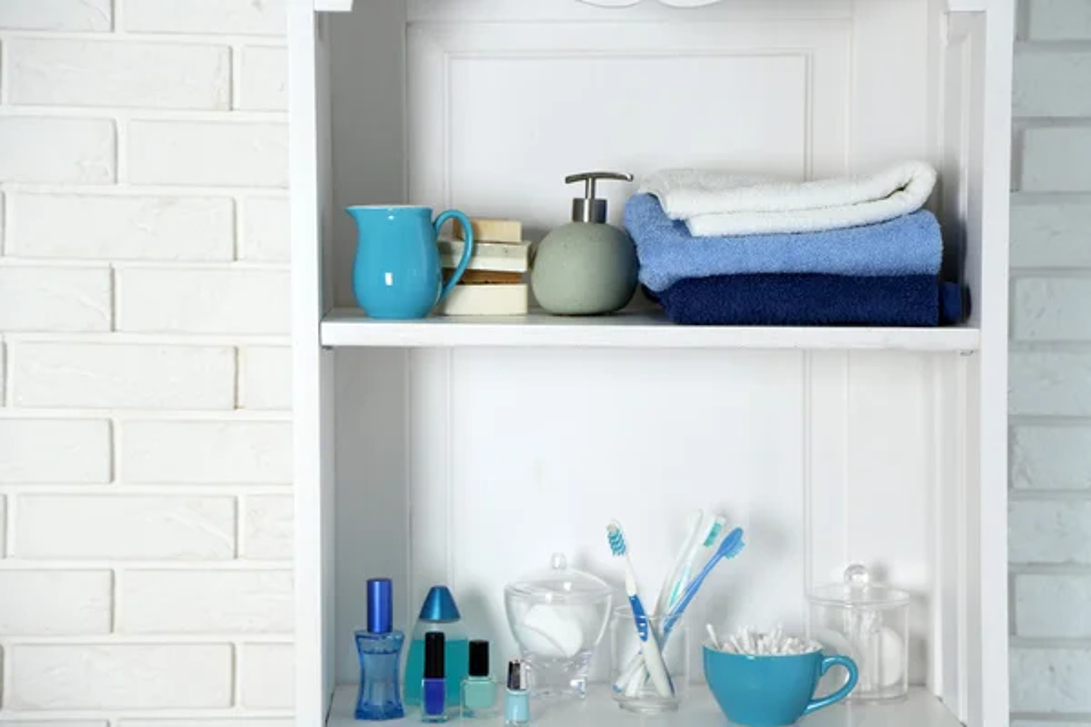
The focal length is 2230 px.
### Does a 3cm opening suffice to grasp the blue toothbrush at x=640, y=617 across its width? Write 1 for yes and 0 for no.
1

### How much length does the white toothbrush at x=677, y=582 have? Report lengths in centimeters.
20cm

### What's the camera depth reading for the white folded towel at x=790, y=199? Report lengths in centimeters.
214cm

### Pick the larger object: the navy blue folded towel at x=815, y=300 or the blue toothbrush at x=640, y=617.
The navy blue folded towel

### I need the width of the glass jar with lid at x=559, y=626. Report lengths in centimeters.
10cm

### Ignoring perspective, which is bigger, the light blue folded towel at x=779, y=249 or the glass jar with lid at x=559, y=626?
The light blue folded towel

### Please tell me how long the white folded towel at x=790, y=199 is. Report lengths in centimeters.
28cm

